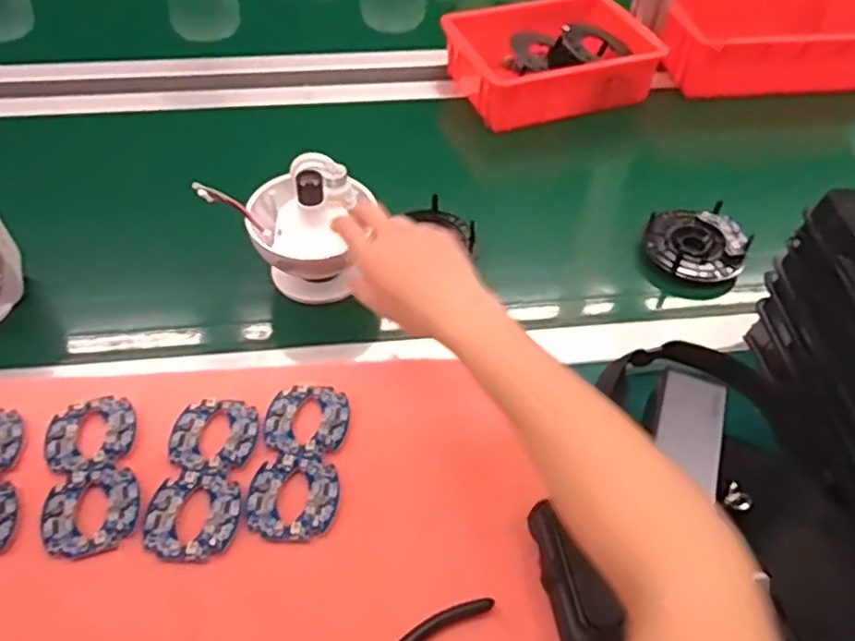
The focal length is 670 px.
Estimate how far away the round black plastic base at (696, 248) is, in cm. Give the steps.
Endpoints: (640, 243), (751, 243)
Physical size ≈ 11.3 cm
Apparent size = 751 - 640 = 111 px
Distance from the camera = focal length × physical size / apparent size = 670 × 11.3 / 111 = 68.2 cm
